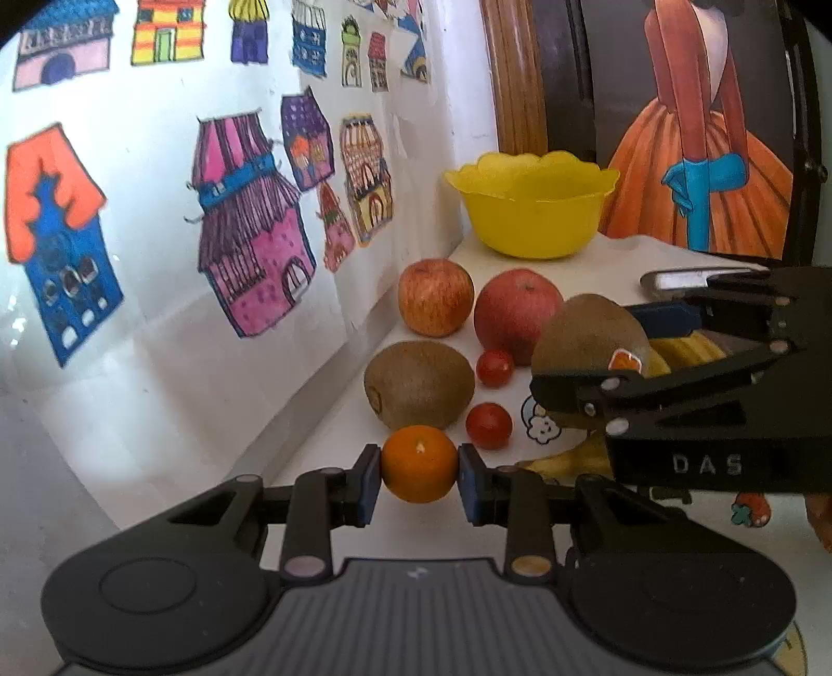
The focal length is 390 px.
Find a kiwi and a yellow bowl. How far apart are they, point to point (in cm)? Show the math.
Kiwi: pixel (414, 381), depth ~ 20.4 cm
Yellow bowl: pixel (530, 205), depth ~ 36.8 cm
Gap across the image ~ 21.0 cm
Depth gap = 36.8 - 20.4 = 16.4 cm
Straight-line distance = sqrt(gap across the image**2 + depth gap**2) = sqrt(21.0**2 + 16.4**2) = 26.6 cm
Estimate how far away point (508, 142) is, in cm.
49.7
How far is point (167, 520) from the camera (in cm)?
6.7
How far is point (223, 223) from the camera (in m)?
0.154
